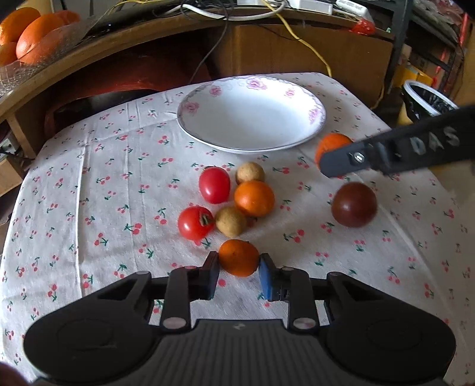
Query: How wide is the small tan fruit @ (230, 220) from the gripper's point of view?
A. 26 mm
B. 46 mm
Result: A
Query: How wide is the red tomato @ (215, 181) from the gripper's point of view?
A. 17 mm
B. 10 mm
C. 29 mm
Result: C
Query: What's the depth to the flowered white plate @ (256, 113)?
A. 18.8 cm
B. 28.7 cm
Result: B
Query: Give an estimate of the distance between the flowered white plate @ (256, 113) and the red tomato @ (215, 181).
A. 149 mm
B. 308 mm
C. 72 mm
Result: A
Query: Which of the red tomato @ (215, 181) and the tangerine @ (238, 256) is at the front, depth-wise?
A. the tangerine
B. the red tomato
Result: A
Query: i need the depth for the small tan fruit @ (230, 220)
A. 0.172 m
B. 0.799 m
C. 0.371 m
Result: A
